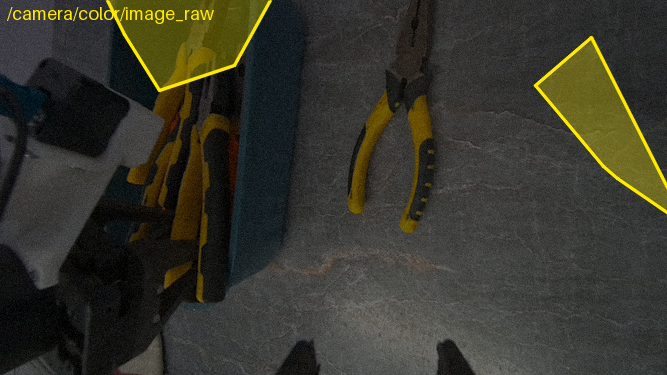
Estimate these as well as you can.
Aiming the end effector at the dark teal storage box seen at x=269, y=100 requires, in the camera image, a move up.
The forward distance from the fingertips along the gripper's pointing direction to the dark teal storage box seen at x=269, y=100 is 0.165 m.
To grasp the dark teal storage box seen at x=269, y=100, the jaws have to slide left.
